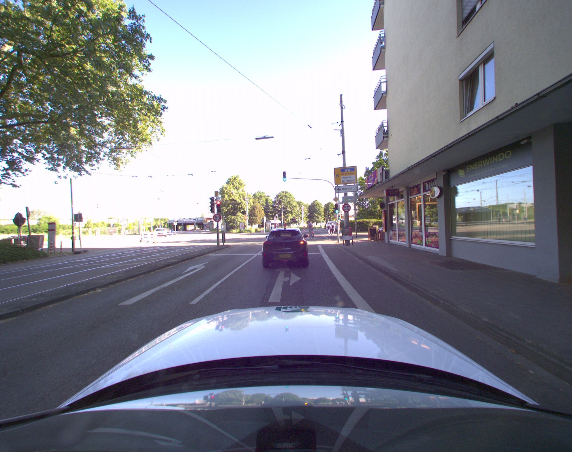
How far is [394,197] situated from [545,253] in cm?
874

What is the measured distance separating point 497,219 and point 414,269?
3.10 meters

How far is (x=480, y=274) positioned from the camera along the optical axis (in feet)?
16.9

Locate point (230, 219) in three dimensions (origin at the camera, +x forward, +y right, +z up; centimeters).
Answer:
(5774, -1600, 151)

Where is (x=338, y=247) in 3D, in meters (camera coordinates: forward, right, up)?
(14.15, 3.20, -1.48)

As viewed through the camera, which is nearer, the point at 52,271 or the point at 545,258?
the point at 545,258

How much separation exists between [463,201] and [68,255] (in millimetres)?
22985

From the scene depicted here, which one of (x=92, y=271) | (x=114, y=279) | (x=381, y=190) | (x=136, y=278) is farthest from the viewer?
(x=381, y=190)

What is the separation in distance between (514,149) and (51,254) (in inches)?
936

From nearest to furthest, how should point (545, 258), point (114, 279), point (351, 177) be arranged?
point (545, 258) → point (114, 279) → point (351, 177)

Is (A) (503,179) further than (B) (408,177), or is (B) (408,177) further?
(B) (408,177)

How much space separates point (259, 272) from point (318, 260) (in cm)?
291

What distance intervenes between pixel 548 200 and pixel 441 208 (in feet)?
12.0

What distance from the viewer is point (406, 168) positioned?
772 centimetres

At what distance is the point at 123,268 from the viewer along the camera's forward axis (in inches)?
322

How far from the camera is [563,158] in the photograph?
435 centimetres

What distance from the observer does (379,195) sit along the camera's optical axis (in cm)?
1512

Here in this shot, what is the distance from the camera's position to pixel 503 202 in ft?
20.6

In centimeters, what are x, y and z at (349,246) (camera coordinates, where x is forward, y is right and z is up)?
(1361, 378, -136)

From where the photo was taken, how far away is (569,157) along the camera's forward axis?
14.3 feet

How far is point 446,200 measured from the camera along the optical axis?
7880 mm

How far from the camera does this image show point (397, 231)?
41.4 ft

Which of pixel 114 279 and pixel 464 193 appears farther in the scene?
pixel 464 193
